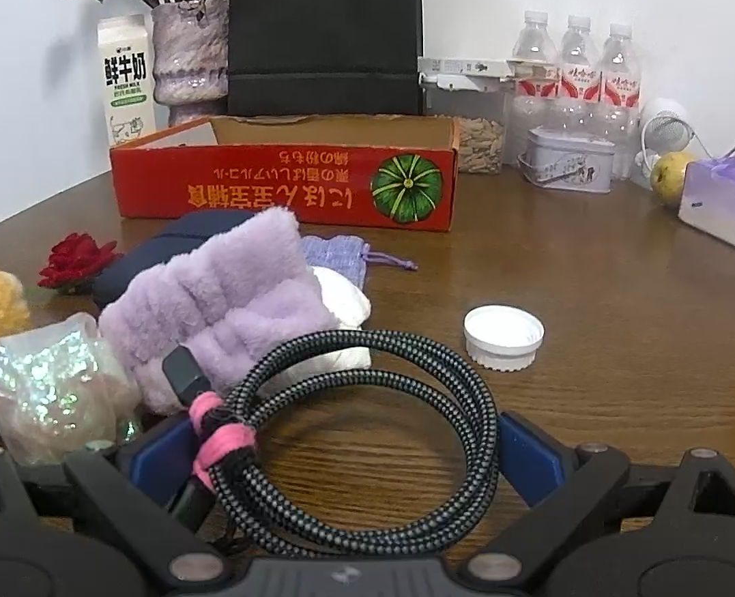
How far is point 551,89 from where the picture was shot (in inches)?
24.12

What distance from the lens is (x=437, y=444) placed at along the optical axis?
202 millimetres

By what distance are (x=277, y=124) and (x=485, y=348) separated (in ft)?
1.607

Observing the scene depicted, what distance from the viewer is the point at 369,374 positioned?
0.165 meters

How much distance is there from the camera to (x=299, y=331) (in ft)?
0.604

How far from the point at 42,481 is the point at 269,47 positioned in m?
0.646

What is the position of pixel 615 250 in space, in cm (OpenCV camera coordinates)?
(21.6, -4.2, 40.4)

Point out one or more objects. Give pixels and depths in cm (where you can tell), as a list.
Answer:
- white cap [504, 336]: 25.4 cm
- coiled braided cable [368, 428]
- purple fluffy cloth [224, 291]: 18.2 cm

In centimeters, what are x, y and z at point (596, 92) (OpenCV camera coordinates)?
(31.6, -28.1, 60.3)

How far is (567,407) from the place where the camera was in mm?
222

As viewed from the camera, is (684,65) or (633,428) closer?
(633,428)

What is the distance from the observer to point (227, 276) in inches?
7.11

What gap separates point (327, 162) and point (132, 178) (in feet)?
0.654

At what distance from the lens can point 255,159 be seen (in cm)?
42.1

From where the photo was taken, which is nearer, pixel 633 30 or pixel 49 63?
pixel 633 30

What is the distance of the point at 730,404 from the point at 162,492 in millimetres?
266

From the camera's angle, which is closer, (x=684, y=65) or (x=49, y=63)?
(x=684, y=65)

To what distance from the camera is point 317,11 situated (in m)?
0.571
